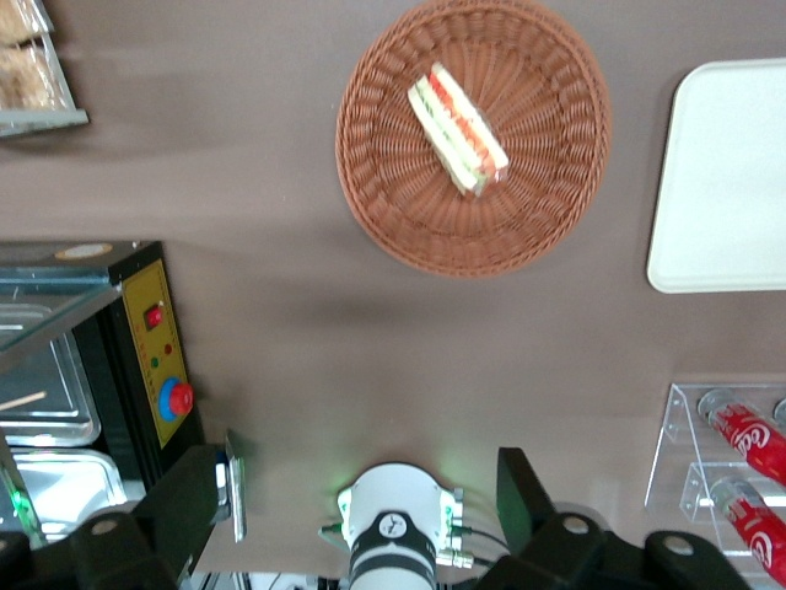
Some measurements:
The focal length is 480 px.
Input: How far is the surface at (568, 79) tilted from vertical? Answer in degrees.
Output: around 28°
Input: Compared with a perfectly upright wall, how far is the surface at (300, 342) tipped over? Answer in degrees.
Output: around 90°
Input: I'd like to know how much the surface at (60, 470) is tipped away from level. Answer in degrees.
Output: around 1°
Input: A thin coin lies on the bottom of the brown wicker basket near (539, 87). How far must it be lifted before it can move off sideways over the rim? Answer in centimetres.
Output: around 5 cm
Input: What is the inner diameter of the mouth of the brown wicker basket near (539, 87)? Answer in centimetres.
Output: around 27 cm
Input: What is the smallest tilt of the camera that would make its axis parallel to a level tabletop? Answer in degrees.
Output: around 68°
